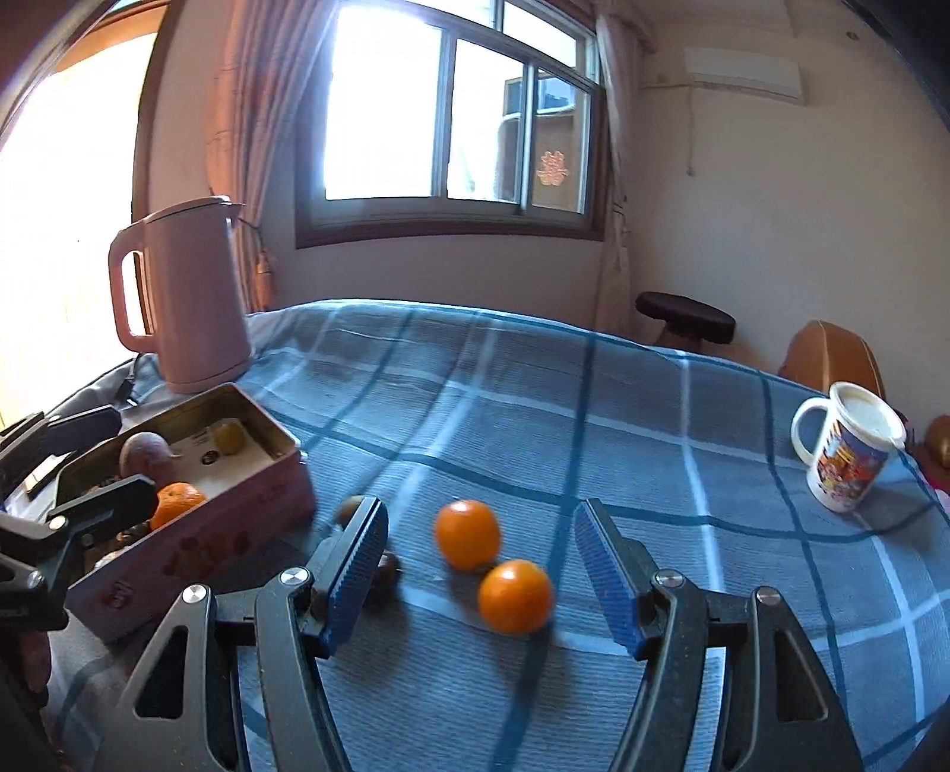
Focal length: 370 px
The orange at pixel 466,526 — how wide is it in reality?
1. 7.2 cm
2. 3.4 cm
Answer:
2.
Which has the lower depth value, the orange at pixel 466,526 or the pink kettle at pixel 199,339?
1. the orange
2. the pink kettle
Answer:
1.
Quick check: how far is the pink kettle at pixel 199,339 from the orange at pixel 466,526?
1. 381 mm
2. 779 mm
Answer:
1.
